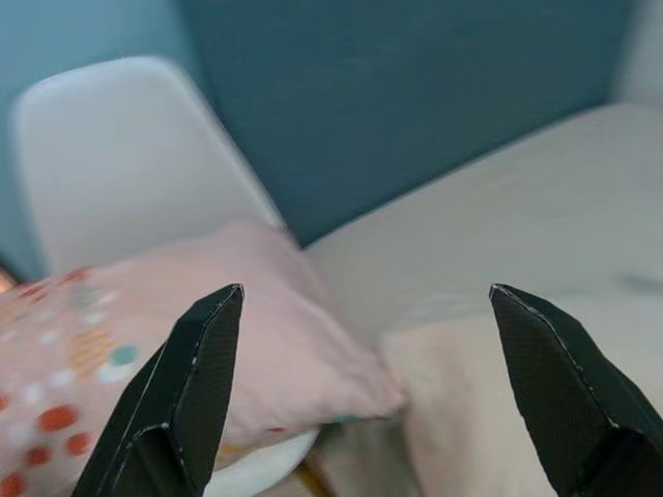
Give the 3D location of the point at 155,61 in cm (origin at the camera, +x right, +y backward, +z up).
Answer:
(-24.5, -58.9, 25.6)

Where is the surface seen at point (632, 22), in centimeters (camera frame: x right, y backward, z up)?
(61.5, -85.6, 45.2)

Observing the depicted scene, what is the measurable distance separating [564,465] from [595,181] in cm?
84.5

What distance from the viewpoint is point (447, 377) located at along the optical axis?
40.9 cm

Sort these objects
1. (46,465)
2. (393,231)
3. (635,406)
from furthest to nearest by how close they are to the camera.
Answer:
(393,231), (46,465), (635,406)

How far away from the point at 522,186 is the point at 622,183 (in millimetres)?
171

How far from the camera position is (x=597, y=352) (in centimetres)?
8.0

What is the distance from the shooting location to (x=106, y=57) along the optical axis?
58.4 centimetres

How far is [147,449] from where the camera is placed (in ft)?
0.216

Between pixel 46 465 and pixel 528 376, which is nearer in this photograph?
pixel 528 376

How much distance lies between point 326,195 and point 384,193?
125 mm

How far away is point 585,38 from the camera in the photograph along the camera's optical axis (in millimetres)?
832

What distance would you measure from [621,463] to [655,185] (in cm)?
88.6

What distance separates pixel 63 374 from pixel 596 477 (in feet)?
1.563

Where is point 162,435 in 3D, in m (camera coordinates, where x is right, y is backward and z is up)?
(-0.027, -0.068, -0.031)

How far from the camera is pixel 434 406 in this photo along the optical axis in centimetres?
40.4

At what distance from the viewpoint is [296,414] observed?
0.418m

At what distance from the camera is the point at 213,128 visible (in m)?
0.620

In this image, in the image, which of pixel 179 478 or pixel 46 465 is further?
pixel 46 465

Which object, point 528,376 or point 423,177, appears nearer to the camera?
point 528,376

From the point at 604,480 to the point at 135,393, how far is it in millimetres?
82

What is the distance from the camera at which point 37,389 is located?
1.363 feet

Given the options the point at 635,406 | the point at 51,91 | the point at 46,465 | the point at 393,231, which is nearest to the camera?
the point at 635,406
